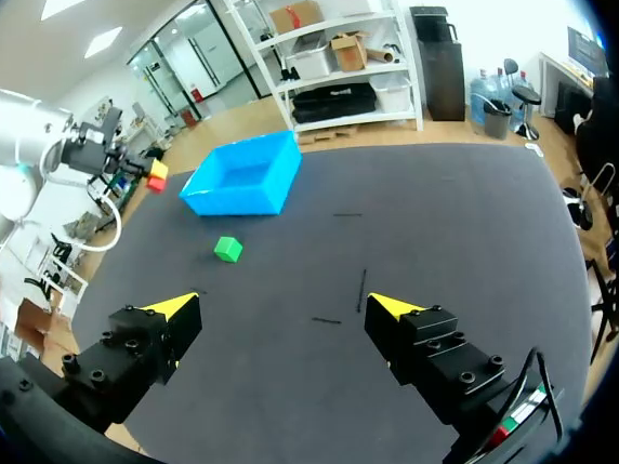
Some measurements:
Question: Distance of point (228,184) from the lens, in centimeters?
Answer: 51.6

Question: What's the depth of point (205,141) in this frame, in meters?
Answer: 2.794

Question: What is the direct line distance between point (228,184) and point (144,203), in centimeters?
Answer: 42.2

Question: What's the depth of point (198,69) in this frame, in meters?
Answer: 2.865

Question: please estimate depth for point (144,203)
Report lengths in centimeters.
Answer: 66.2

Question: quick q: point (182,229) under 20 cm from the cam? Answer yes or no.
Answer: no

